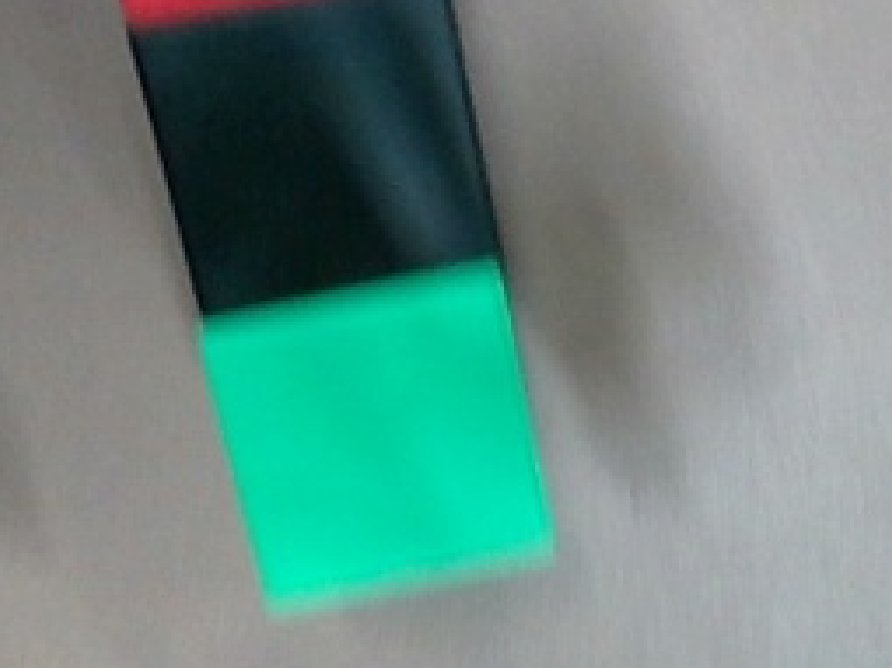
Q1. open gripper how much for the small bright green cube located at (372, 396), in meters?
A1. 0.033 meters.

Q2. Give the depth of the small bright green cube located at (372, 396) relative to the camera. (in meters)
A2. 0.150 meters.

